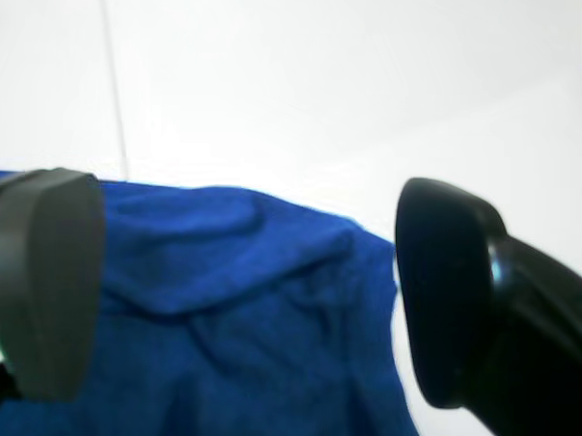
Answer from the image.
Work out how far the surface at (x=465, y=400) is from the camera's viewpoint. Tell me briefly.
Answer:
8.5 centimeters from the camera.
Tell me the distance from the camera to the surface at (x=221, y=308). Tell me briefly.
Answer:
25.3 centimeters from the camera.
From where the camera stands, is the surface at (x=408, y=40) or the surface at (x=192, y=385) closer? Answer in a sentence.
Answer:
The closer one is the surface at (x=192, y=385).
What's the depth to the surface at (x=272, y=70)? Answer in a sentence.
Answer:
It's 30.5 centimeters away.
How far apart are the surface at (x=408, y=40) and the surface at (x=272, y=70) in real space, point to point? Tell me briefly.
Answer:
Close to 8.2 centimeters.
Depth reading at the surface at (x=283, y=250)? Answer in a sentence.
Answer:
That's 26.4 centimeters.
